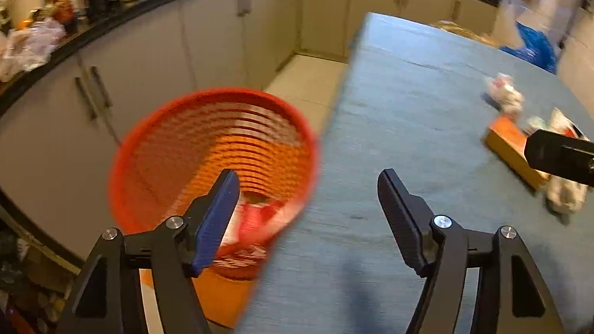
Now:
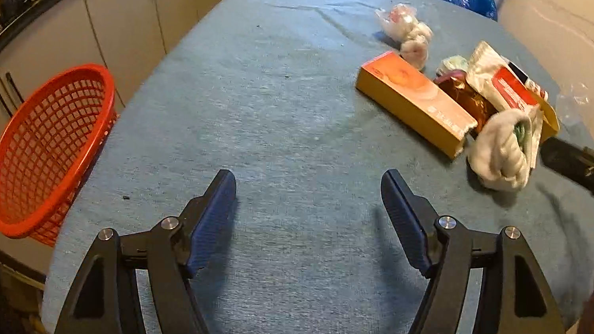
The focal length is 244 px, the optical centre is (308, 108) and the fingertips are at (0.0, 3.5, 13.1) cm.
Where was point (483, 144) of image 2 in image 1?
[556, 182]
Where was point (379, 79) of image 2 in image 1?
[501, 138]
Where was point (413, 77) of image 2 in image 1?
[518, 136]
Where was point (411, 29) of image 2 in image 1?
[509, 95]
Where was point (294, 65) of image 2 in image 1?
[440, 120]
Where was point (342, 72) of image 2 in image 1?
[471, 128]
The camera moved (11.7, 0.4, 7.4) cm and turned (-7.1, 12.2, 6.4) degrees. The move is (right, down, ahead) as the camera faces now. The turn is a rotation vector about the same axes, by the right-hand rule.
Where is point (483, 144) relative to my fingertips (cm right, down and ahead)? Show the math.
Same point in image 1: (556, 182)
Lens distortion: too large to triangulate
Depth by eye ≈ 14.5 cm
Right of the camera ≈ 12.9 cm
Down from the camera ≈ 2.7 cm
Offset = (right, down, depth) - fingertips = (12.9, 2.7, 14.5) - (0.0, 3.5, 13.1) = (12.9, -0.8, 1.4) cm
Between the fingers? no
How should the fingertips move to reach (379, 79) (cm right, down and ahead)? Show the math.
Same point in image 1: (501, 138)
Lens distortion: too large to triangulate
Depth by eye ≈ 18.4 cm
Right of the camera = (x - centre x) * depth / focal length = (379 - 308) * 18.4 / 244 = 5.4 cm
Down from the camera = (y - centre y) * depth / focal length = (79 - 108) * 18.4 / 244 = -2.2 cm
Offset = (right, down, depth) - fingertips = (5.4, -2.2, 18.4) - (0.0, 3.5, 13.1) = (5.4, -5.7, 5.3) cm
Between the fingers? no
